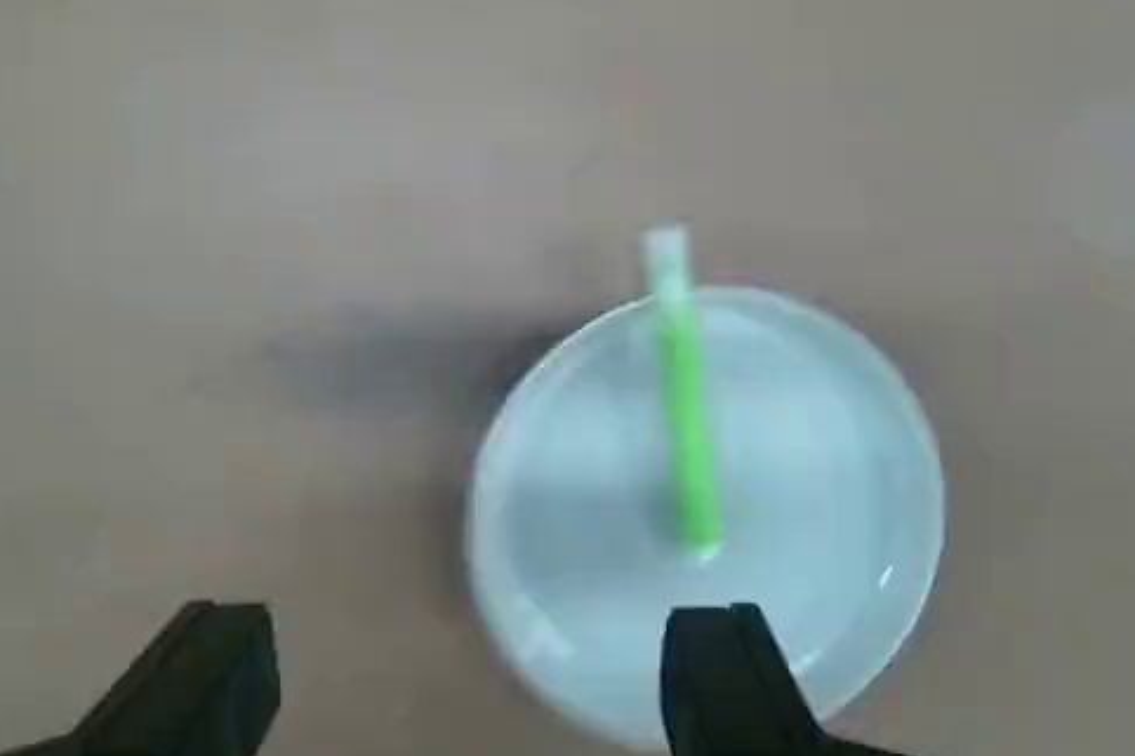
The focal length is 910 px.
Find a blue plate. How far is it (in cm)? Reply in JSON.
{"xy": [820, 578], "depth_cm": 37.0}
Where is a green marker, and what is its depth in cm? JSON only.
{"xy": [681, 401], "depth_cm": 36.1}
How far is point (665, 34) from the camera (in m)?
0.358
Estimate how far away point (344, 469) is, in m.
0.368
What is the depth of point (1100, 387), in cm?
37.7
